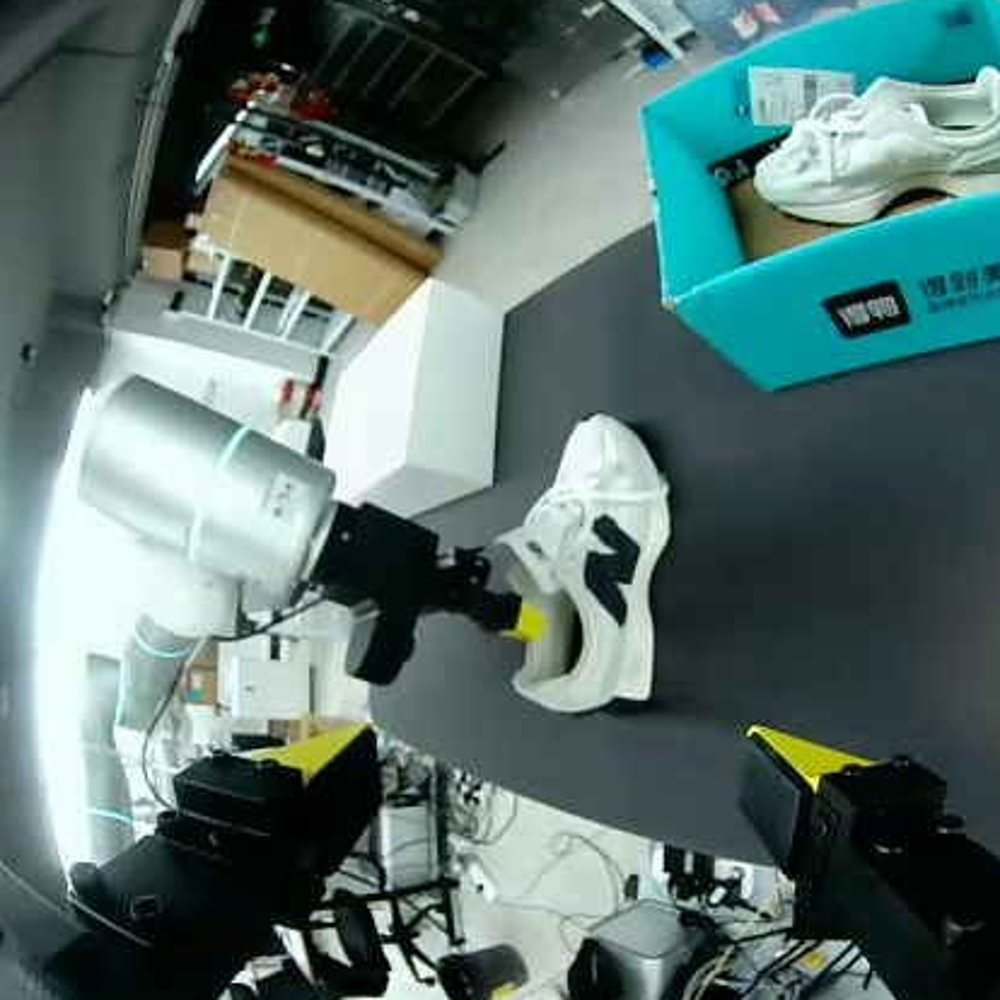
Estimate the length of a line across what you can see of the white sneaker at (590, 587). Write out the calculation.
True span: about 26.8 cm
Endpoints: (573, 431), (603, 704)
Span in the image = sqrt((603 - 573)^2 + (704 - 431)^2) = 275 px
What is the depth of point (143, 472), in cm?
23.3
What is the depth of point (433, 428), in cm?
64.3
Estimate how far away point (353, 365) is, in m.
0.877
